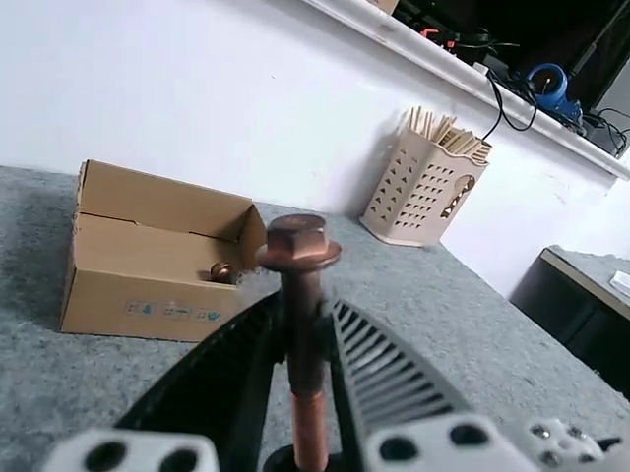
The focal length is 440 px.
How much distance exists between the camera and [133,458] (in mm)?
71

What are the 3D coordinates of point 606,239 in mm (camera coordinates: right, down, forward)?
(937, 11, 1425)

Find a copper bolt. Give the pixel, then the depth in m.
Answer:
(298, 246), 0.109 m

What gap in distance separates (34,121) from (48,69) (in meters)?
0.049

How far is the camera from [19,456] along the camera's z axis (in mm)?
200

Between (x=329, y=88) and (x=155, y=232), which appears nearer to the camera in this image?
(x=155, y=232)

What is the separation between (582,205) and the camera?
1.181m

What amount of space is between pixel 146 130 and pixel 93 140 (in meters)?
0.051

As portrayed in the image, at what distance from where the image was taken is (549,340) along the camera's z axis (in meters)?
0.599

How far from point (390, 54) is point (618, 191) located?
103.3 cm

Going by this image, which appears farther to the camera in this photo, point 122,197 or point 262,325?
point 122,197

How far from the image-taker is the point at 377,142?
2.163 ft

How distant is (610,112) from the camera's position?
1.225 m

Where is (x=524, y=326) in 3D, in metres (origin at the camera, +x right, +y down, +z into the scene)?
(0.285, 0.123, 0.605)

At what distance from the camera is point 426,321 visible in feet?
1.626

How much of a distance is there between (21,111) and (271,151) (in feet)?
0.874

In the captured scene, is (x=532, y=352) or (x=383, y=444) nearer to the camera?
(x=383, y=444)

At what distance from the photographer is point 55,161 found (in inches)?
16.91
